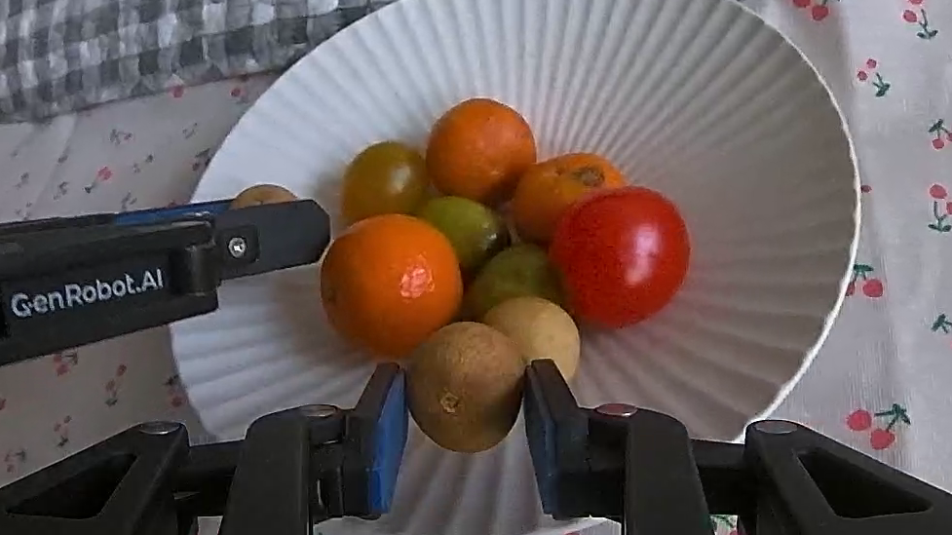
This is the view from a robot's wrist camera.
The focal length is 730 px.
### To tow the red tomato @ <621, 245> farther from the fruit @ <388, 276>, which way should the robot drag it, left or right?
right

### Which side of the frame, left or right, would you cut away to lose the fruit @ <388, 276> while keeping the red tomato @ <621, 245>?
left

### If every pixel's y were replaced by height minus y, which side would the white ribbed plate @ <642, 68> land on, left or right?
right

